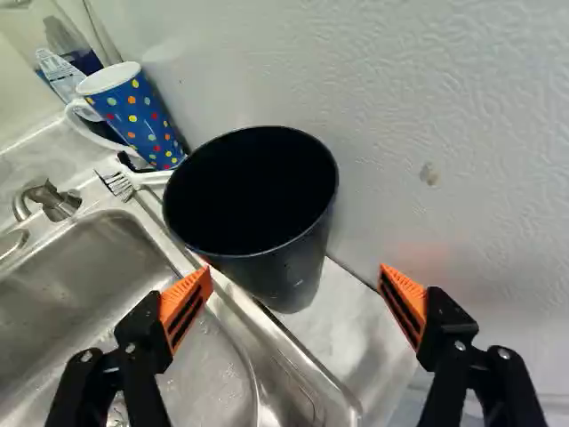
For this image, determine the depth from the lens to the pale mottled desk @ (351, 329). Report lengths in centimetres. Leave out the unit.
21.2
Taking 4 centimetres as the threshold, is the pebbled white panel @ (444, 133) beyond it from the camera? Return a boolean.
True
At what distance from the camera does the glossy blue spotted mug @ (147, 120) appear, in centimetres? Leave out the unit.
30.9
